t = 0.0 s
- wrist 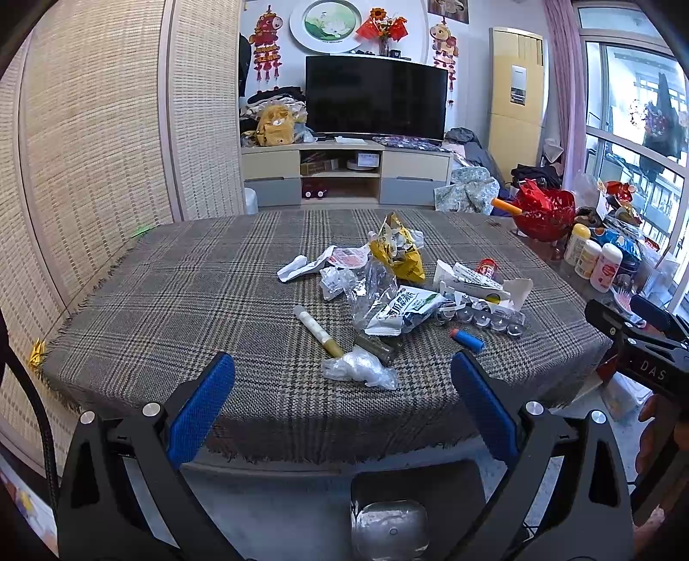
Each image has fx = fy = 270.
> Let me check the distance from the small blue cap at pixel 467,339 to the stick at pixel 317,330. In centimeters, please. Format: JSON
{"estimate_cm": 17.8}
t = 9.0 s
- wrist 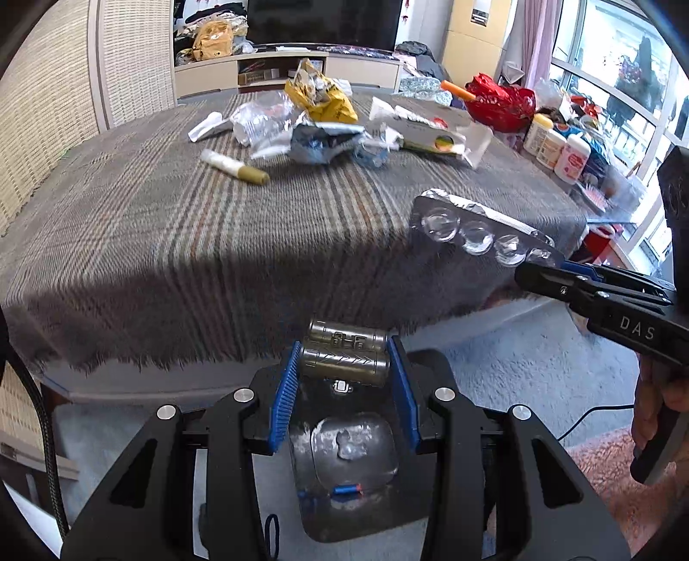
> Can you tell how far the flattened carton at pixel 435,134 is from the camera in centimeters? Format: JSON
{"estimate_cm": 25.8}
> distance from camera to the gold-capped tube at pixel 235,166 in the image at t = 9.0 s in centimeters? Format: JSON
{"estimate_cm": 20.5}
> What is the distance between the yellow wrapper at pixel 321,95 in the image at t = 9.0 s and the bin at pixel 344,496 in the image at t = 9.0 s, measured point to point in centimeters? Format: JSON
{"estimate_cm": 58.8}
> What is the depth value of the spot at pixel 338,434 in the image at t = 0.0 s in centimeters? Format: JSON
{"estimate_cm": 24.3}
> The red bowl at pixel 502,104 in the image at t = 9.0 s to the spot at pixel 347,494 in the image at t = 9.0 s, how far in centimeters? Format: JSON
{"estimate_cm": 85.3}
